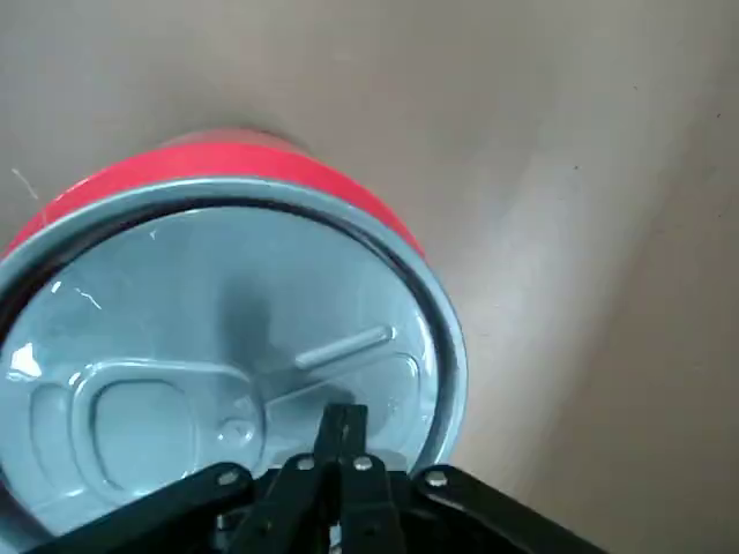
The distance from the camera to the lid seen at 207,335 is 142 mm.
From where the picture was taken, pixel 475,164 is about 366 mm away.
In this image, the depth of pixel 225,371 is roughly 146 mm.
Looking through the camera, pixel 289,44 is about 303 mm away.
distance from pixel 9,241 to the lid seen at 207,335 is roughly 249 mm
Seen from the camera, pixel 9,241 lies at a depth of 297 mm.
